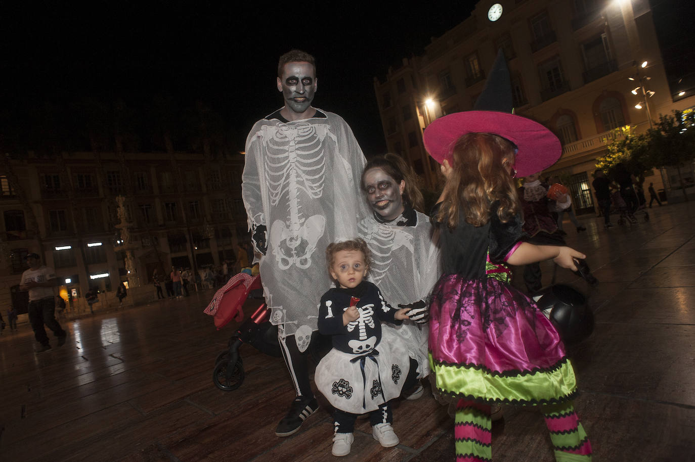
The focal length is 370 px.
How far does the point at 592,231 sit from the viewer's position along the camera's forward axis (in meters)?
10.4

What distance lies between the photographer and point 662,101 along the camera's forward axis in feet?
66.3

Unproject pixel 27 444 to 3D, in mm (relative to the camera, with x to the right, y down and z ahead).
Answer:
(-2207, 1468, 2547)

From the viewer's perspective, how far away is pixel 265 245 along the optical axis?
2240mm

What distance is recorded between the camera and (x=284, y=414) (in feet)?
7.68

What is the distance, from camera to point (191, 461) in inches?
76.2

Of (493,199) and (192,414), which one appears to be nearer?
(493,199)

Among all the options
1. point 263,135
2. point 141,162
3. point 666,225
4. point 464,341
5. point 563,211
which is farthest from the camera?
point 141,162

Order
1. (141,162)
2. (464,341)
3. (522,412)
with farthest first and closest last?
(141,162) → (522,412) → (464,341)

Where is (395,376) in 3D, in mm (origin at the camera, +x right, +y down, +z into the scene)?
(252, 758, 1929)

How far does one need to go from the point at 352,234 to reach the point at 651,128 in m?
21.1

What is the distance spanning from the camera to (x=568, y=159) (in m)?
23.0

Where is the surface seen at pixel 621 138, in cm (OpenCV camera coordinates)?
(1459, -492, 1970)

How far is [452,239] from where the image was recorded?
1569mm

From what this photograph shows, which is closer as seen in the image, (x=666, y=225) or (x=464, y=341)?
(x=464, y=341)

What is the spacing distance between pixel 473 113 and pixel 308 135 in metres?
1.03

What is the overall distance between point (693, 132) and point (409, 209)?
19.4 meters

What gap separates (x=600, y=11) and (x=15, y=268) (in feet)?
143

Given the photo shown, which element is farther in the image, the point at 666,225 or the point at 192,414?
the point at 666,225

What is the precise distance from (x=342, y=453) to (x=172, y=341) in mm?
4673

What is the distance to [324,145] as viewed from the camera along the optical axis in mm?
2268

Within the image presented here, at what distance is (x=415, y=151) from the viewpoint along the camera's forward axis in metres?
34.0

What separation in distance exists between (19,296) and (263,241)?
119ft
